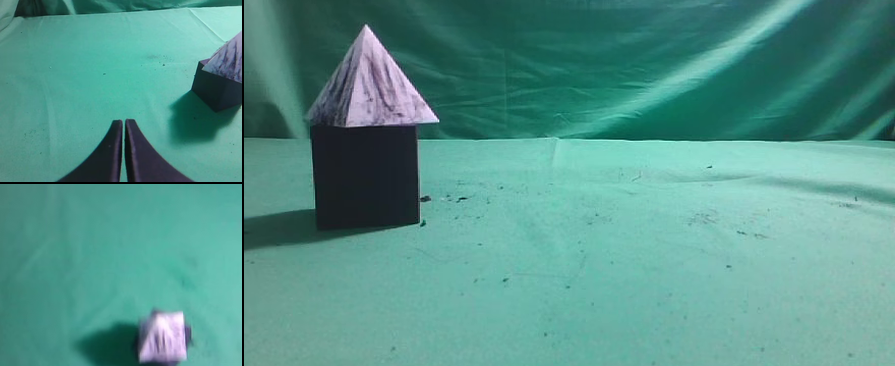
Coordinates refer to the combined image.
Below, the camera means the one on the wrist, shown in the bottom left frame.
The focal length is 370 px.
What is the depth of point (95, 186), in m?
0.701
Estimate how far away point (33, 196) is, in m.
0.698
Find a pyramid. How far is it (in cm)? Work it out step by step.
Position in the image: (165, 335)
Edge pixels: (137, 341), (189, 343)
Size in pixels = sqrt((189 - 137)**2 + (343 - 341)**2) = 52 px
Actual size ~ 6.7 cm
Depth = focal length * actual size / size in pixels = 370 * 6.7 / 52 = 47.7 cm
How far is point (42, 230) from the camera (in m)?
0.658
